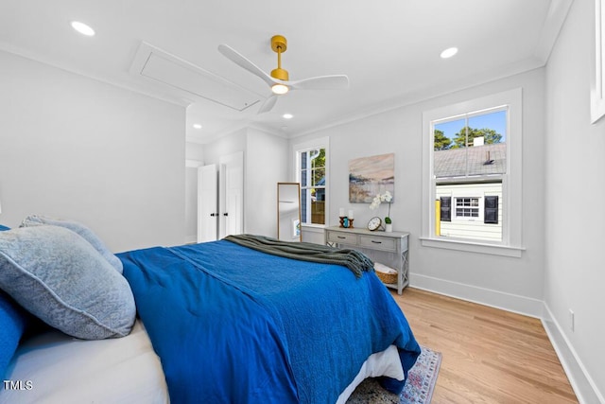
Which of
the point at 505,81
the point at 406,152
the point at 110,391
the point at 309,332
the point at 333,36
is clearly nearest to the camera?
the point at 110,391

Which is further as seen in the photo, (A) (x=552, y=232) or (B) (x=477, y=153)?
(B) (x=477, y=153)

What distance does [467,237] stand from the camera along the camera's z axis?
9.46 ft

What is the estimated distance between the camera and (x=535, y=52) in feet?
7.46

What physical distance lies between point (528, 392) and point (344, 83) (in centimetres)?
255

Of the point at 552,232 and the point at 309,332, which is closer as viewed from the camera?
the point at 309,332

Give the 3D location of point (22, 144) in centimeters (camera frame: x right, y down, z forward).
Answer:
(-264, -54, 223)

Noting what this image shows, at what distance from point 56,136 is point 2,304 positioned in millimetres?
2584

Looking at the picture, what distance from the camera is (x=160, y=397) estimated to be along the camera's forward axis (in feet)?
2.19

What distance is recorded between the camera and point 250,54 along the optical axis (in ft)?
7.61

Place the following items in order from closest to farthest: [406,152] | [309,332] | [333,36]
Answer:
1. [309,332]
2. [333,36]
3. [406,152]

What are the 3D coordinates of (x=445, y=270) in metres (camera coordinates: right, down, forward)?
(1.80, 0.85, 2.97)

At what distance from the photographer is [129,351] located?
76 centimetres

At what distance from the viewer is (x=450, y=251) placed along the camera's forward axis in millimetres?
2941

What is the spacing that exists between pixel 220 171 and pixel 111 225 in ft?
7.65

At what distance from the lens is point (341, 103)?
348 centimetres

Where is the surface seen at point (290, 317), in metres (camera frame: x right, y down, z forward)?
(-0.05, 0.50, 1.02)

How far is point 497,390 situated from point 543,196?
1944 millimetres

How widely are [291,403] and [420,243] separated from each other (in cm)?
285

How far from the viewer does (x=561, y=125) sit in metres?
1.93

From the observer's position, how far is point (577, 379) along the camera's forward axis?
1.51 meters

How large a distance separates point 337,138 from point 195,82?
2.30 metres
